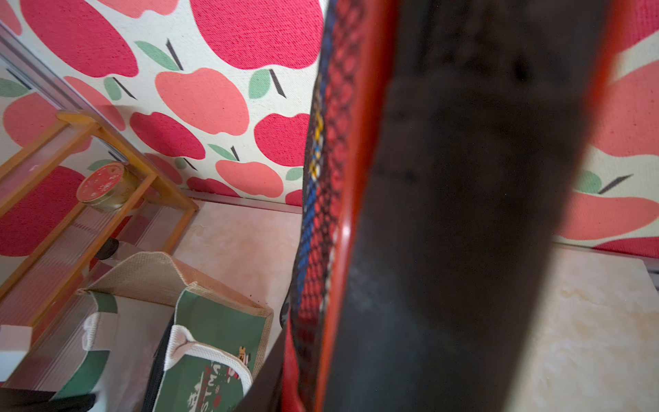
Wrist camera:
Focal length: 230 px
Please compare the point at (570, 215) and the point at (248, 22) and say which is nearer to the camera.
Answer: the point at (248, 22)
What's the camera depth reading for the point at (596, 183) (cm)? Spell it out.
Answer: thirty-five centimetres
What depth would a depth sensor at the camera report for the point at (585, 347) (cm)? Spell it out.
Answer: thirty-six centimetres
